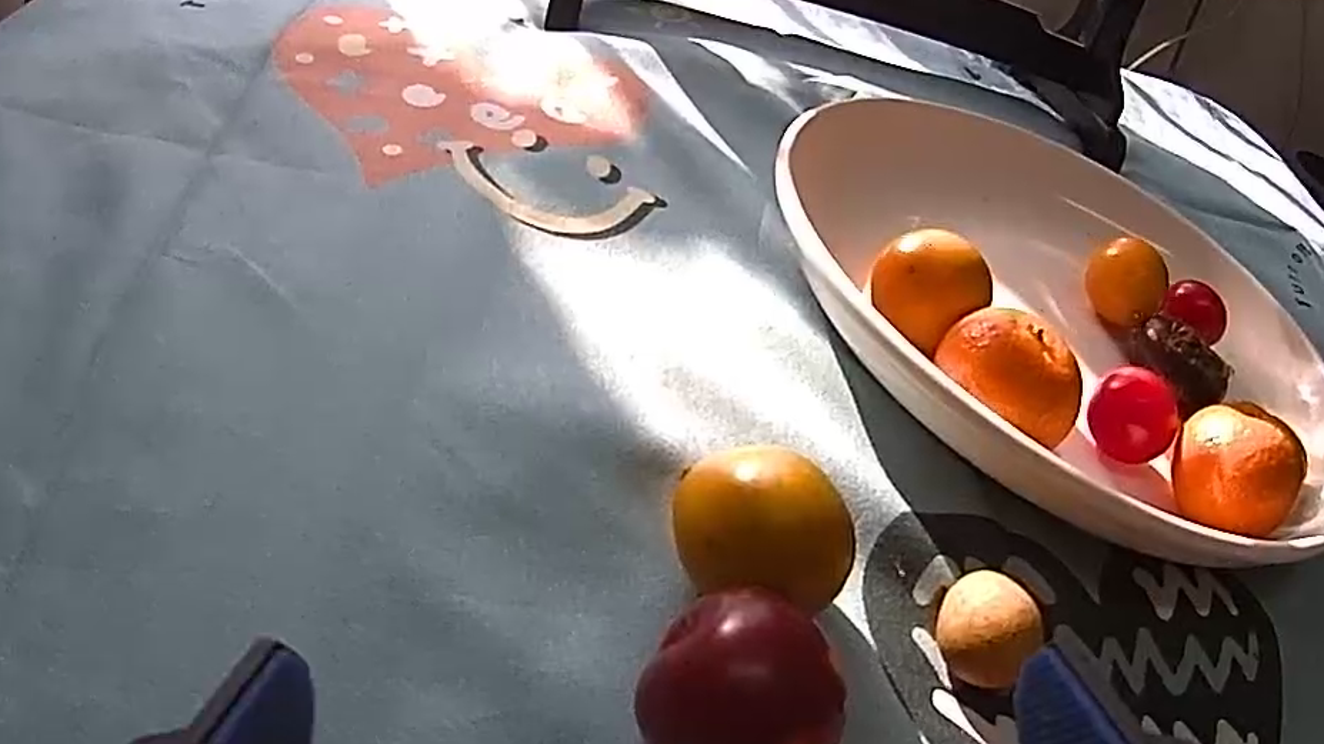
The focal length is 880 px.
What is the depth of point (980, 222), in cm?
35.8
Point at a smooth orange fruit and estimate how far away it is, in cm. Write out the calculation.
Location: (760, 511)
Edge pixels: (672, 508), (855, 539)
Apparent span = √((855 − 672)² + (539 − 508)²) = 186 px
Real span ≈ 4.0 cm
Depth = focal length × real span ÷ apparent span = 880 × 4.0 ÷ 186 = 18.9 cm
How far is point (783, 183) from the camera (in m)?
0.271
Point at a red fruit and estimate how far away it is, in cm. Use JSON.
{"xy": [744, 686], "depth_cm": 14.5}
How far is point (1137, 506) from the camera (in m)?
0.196
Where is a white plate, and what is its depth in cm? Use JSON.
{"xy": [871, 170], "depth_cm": 34.1}
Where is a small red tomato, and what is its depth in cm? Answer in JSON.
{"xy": [1133, 409], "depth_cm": 24.3}
